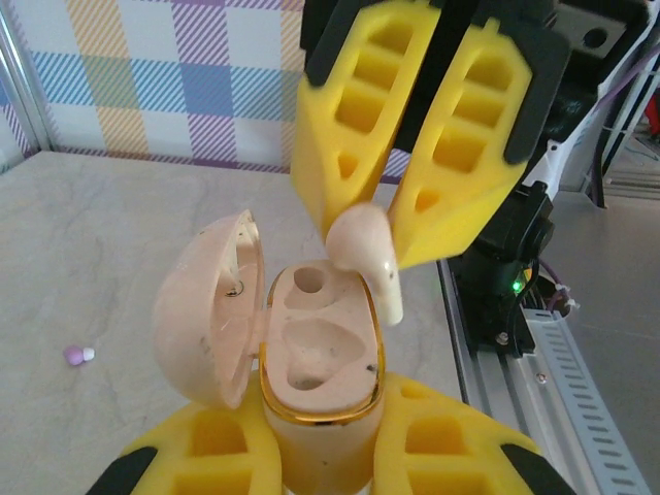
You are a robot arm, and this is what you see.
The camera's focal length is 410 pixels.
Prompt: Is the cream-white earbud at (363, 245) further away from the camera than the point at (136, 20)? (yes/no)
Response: no

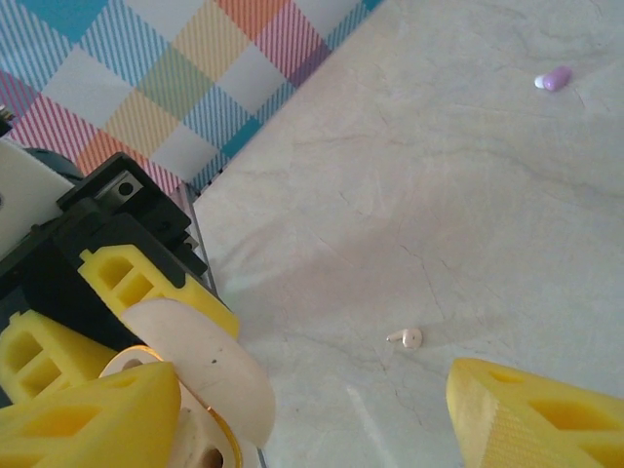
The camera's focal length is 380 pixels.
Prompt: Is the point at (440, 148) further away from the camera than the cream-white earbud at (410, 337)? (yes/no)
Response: yes

